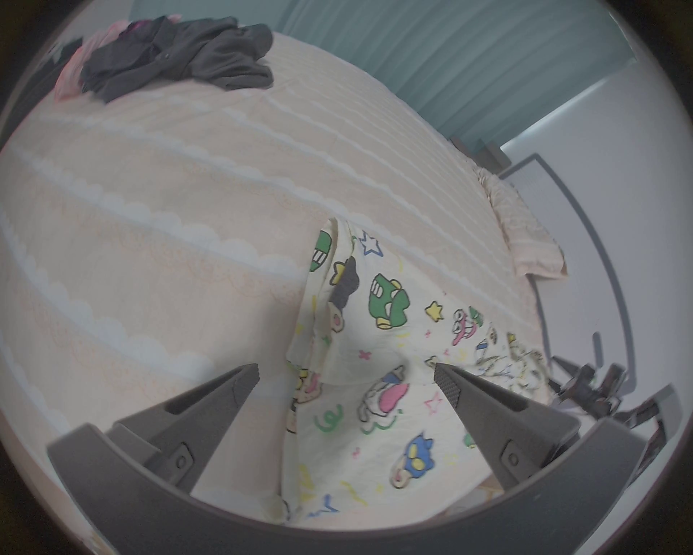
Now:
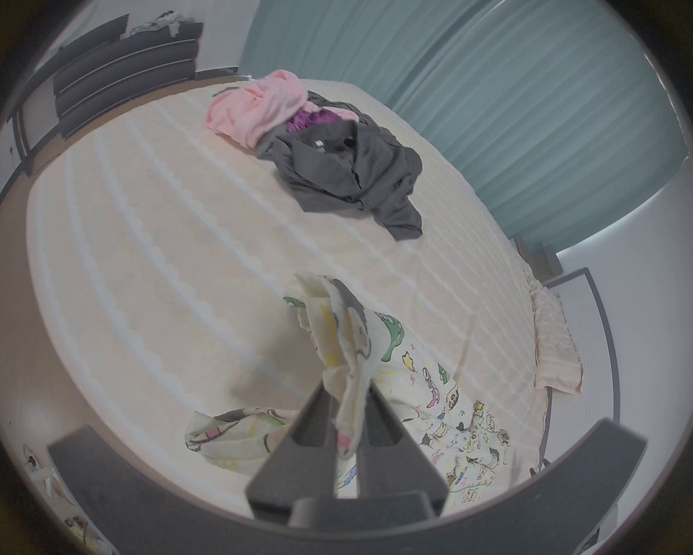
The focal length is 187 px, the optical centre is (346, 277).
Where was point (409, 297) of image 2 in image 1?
[232, 126]
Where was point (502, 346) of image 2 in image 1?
[453, 213]
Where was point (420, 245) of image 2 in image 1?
[271, 92]
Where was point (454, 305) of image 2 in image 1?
[341, 143]
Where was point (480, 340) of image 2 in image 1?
[410, 193]
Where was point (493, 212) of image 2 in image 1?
[419, 114]
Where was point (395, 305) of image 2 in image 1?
[200, 134]
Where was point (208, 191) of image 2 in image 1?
out of view
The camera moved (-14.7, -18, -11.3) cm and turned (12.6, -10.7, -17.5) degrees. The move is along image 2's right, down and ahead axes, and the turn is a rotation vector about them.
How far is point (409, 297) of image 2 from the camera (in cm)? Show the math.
In image 1: (232, 126)
Lens distortion: too large to triangulate
Estimated depth ≈ 30.7 cm
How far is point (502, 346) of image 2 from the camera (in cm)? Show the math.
In image 1: (453, 213)
Lens distortion: too large to triangulate
Estimated depth ≈ 42.7 cm
